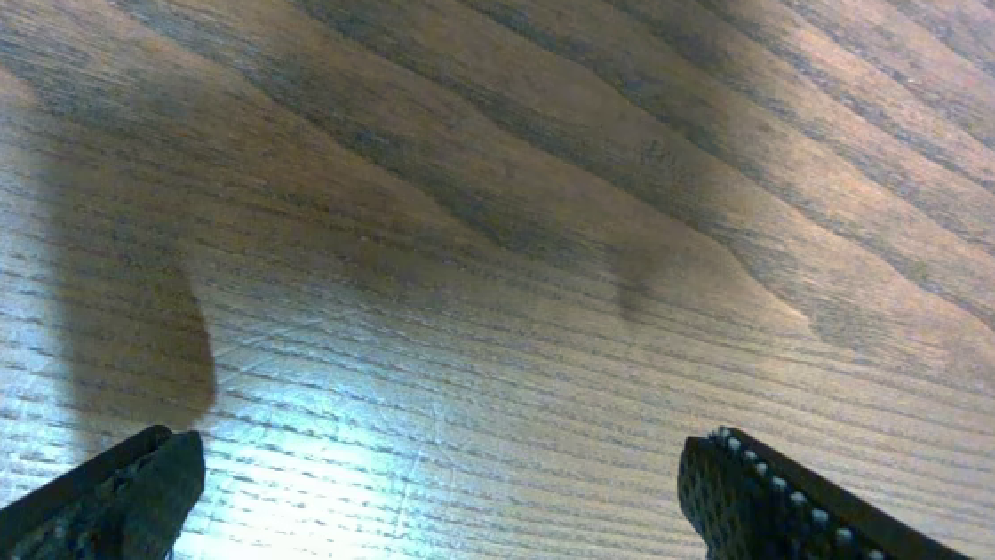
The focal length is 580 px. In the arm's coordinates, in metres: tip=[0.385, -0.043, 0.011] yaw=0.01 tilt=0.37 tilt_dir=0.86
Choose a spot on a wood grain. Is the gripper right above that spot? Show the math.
Wood grain: at (448, 214)
Where the gripper would land: (416, 410)
Offset right in the picture ~ 0.006 m
Offset up in the picture ~ 0.039 m
Picture right, in the arm's axes = (cos(yaw), sin(yaw)) = (cos(0.01), sin(0.01)) = (1.000, 0.010)
Picture up, in the arm's axes = (-sin(yaw), cos(yaw)) = (-0.010, 1.000)
Move = offset right * picture right + offset up * picture up = 0.006 * (1.000, 0.010) + 0.039 * (-0.010, 1.000) = (0.006, 0.039) m
New position = tip + move = (0.385, -0.043) + (0.006, 0.039) = (0.391, -0.004) m
Distance to move = sqrt(0.006**2 + 0.039**2) = 0.039 m
Lined up (within 0.02 m)? 0.039 >= 0.02, so no
